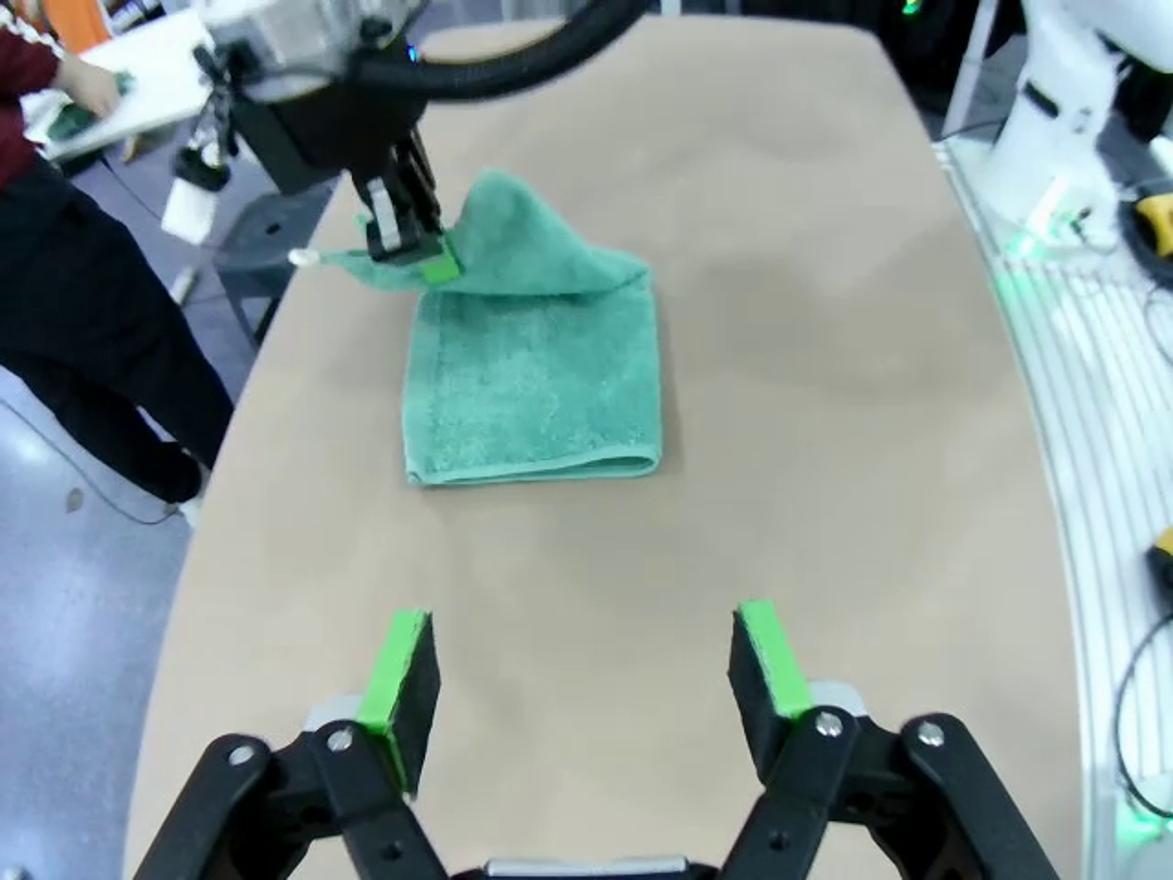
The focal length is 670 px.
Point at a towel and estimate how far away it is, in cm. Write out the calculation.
Position in the image: (534, 376)
Edge pixels: (404, 394), (651, 286)
Span in pixels = √((651 − 404)² + (394 − 286)²) = 270 px
Actual span ≈ 19.2 cm
Depth = focal length × actual span ÷ span in pixels = 670 × 19.2 ÷ 270 = 47.6 cm
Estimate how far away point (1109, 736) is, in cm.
40.3
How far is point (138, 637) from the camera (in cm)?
131.8
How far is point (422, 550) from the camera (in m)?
0.40
